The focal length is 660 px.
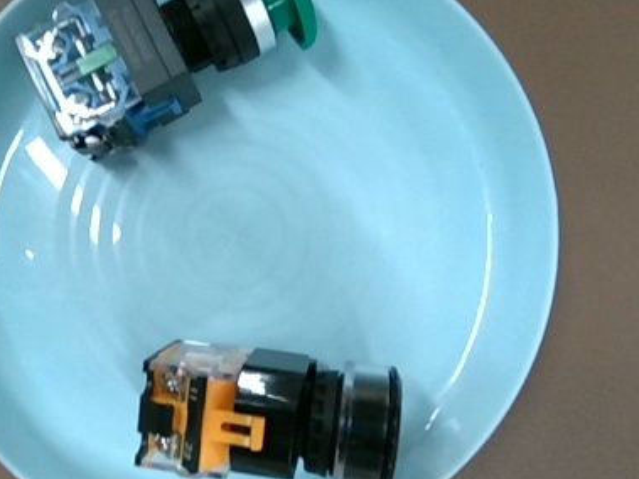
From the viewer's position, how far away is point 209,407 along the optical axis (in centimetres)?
16.2

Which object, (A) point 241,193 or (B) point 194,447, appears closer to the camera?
(B) point 194,447

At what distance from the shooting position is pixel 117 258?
19.3cm

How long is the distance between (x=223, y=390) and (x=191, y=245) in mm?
51

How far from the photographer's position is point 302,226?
0.657 feet

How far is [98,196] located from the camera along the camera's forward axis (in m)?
0.193

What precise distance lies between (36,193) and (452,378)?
5.42 inches

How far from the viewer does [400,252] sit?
0.203 m

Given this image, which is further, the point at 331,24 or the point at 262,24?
the point at 331,24

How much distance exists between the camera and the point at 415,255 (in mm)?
203

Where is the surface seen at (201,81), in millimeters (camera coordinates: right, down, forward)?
(-36, -48, 200)

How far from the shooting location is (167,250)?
195 millimetres

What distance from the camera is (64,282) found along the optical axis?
0.190 m

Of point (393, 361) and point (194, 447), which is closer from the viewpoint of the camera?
point (194, 447)

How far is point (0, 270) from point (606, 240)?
0.603 ft

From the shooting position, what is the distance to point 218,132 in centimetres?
19.9

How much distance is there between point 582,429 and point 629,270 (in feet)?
0.164

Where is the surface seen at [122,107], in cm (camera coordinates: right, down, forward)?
(-5.2, -3.5, 17.0)

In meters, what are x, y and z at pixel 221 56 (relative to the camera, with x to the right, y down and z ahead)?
(-0.027, -0.050, 0.180)

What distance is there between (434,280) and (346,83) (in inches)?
2.58

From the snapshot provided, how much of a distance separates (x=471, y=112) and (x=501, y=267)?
1.85 inches
